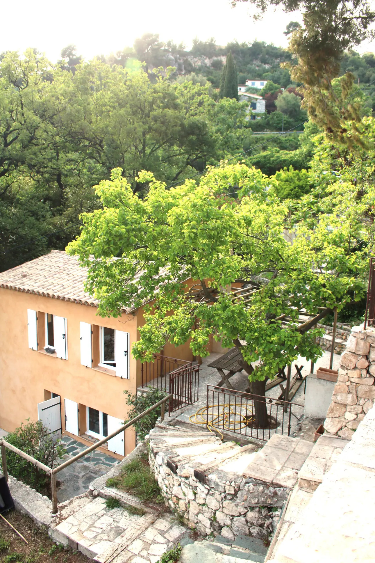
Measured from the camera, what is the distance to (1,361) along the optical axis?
13922 mm

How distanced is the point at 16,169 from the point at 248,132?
22371 millimetres

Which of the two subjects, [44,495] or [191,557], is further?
[44,495]

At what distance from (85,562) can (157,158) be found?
2129 cm

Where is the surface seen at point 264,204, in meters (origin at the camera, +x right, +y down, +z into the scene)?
(1.46, -1.45, 7.90)

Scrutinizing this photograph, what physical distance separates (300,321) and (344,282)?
2.28m

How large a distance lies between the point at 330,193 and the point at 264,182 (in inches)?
433

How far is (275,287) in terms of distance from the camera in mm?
7875

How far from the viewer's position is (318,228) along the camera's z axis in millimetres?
8617

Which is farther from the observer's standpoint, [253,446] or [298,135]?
[298,135]

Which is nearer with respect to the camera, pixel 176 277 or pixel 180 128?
pixel 176 277

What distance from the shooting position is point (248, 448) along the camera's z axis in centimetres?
726

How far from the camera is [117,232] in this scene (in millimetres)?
7008

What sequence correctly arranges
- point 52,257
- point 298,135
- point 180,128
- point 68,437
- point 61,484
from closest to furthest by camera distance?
point 61,484, point 68,437, point 52,257, point 180,128, point 298,135

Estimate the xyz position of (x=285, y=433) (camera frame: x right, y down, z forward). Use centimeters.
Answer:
(194, 300, 823)

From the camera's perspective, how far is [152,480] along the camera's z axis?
23.3 feet

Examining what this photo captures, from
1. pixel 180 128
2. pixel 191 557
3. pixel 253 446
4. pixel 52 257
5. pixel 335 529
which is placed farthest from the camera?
pixel 180 128

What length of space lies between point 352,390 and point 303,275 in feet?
7.26

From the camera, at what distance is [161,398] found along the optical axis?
939 cm

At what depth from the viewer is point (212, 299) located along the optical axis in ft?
27.1

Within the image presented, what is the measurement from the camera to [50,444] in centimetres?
965

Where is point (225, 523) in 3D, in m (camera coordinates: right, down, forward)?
(0.54, 3.42, 5.90)

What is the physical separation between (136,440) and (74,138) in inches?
687
